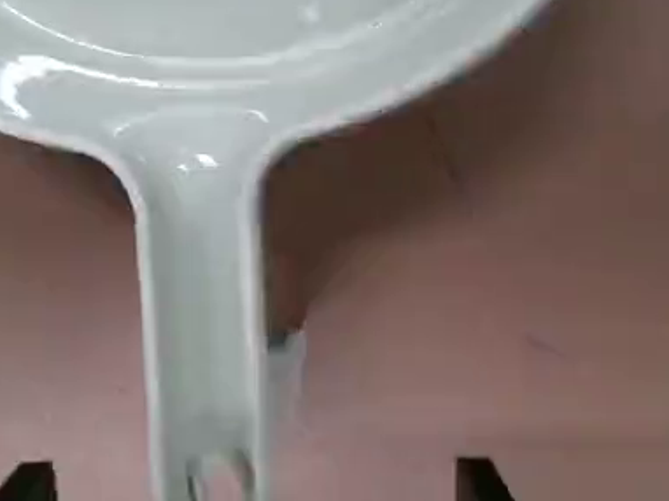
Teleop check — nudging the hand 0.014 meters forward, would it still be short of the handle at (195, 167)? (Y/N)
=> Y
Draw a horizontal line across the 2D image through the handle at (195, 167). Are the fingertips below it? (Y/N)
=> Y.
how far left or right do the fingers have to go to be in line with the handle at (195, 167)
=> Looks like 20 millimeters to the left.
